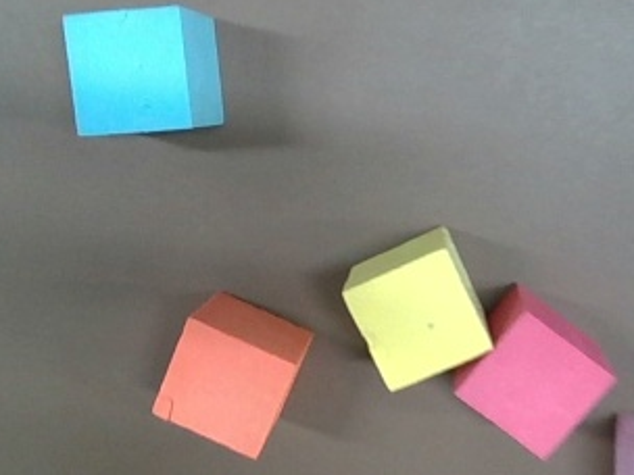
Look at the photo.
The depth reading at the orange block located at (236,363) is 421 millimetres.
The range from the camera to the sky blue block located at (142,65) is 392 millimetres.
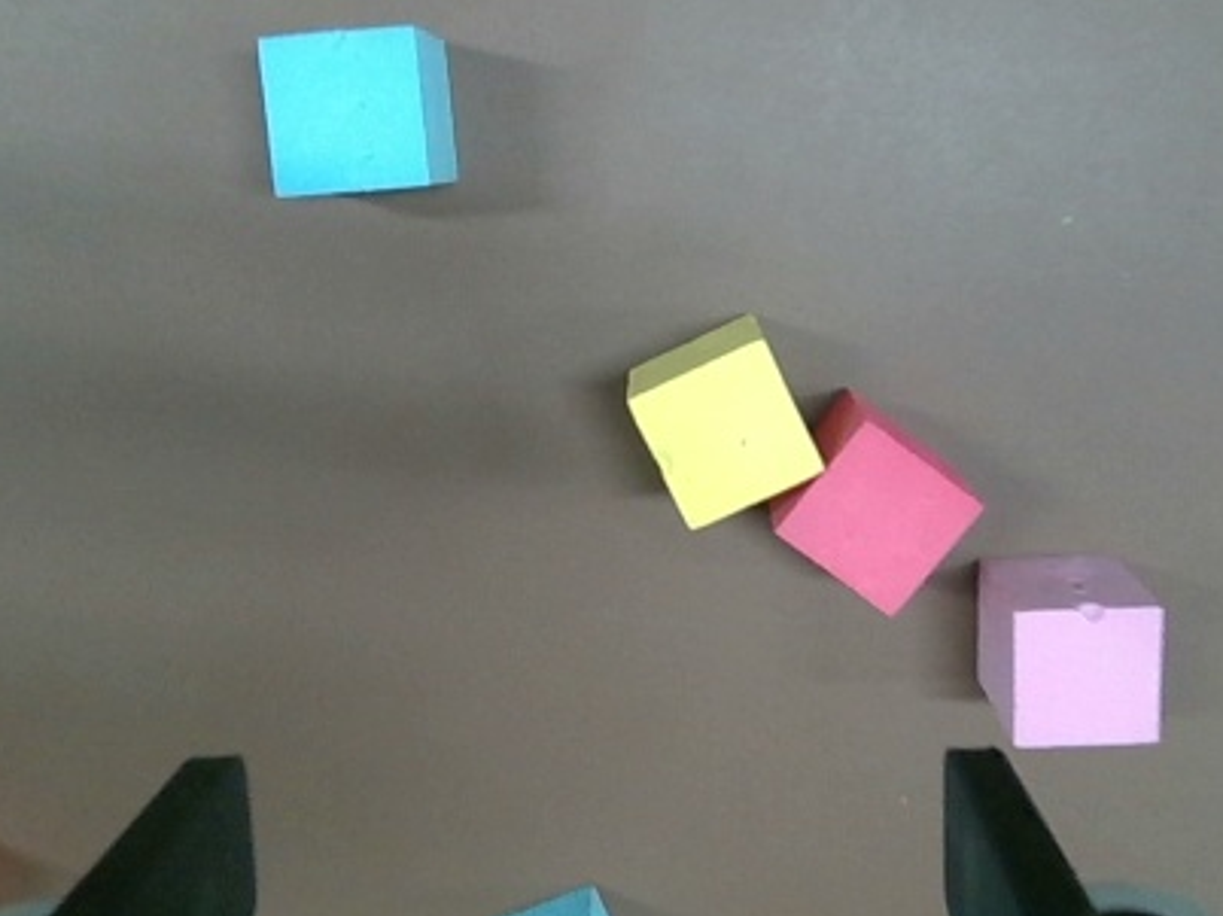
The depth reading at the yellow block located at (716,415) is 452 millimetres.
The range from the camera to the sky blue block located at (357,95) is 435 millimetres.
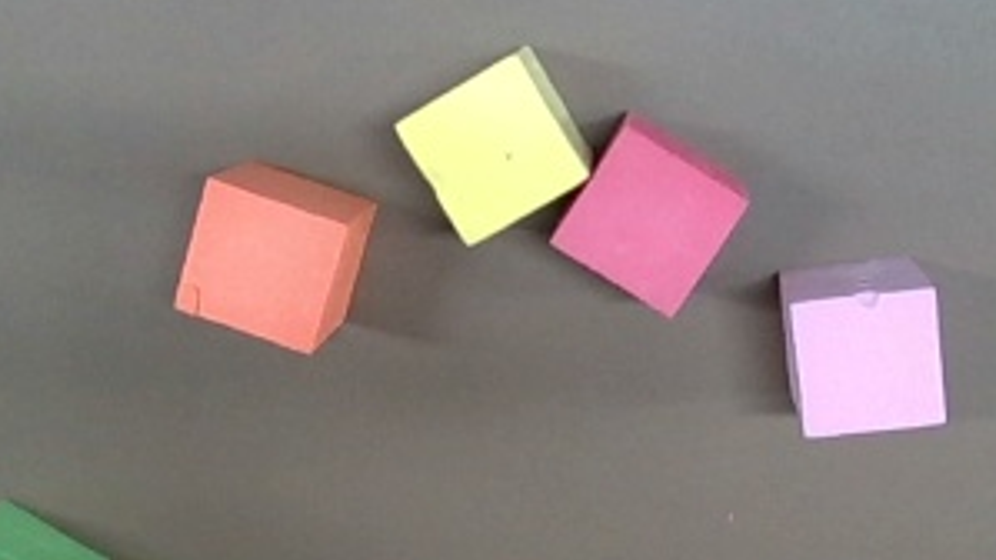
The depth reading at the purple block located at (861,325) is 528 millimetres.
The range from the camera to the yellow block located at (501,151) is 519 millimetres.
